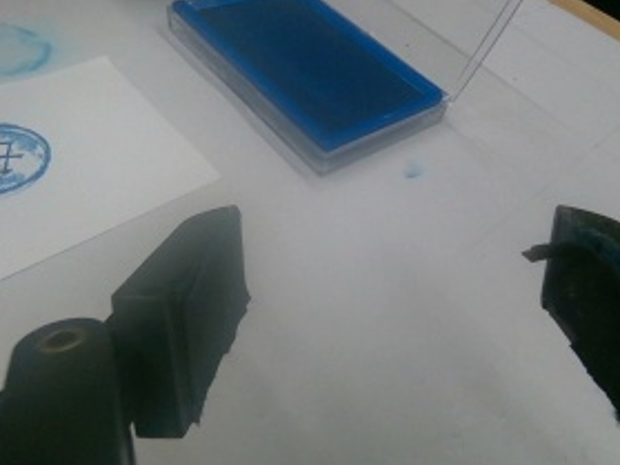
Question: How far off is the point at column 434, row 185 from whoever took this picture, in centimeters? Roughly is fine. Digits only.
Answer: 23

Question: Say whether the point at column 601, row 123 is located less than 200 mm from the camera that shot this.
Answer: no

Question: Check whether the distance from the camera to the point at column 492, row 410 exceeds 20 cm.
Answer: no

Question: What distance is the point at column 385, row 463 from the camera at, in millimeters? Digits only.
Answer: 145

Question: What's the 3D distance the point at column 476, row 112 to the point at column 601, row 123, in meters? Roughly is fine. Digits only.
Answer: 0.09

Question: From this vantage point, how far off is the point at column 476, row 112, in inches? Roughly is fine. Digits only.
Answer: 11

